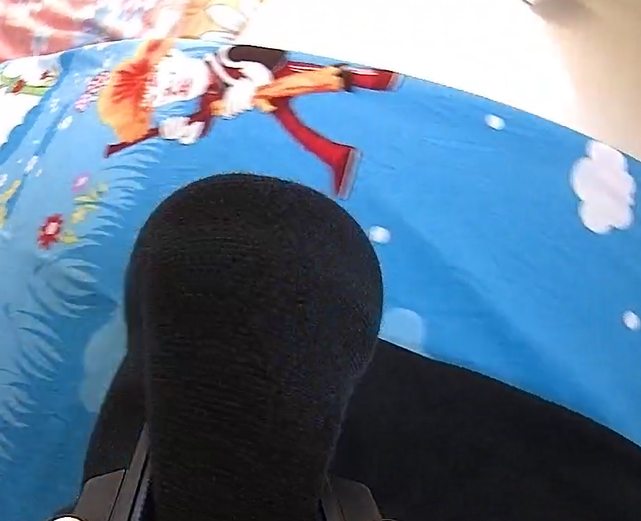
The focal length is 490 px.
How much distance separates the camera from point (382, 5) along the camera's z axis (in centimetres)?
51.6

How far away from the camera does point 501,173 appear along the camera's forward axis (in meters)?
0.37

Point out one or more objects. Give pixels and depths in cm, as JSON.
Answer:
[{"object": "cartoon bedsheet", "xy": [497, 176], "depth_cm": 37.2}]

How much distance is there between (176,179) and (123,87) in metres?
0.17

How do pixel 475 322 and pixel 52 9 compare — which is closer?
pixel 475 322

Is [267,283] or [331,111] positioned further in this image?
[331,111]

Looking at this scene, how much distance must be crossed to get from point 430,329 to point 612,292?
0.494 ft

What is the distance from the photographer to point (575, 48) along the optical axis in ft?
1.46

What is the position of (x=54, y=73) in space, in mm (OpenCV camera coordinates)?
(-357, -278, 574)

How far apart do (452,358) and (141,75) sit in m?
0.44

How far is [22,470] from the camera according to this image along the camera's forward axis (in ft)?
1.14

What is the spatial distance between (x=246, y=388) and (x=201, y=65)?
0.48 metres

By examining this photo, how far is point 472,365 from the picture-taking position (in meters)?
0.32

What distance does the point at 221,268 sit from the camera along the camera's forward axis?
3.24 inches

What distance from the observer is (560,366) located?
310 millimetres

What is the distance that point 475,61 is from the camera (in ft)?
1.50

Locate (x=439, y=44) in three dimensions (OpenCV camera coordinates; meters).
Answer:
(0.136, -0.232, 0.477)

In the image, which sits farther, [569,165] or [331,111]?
[331,111]
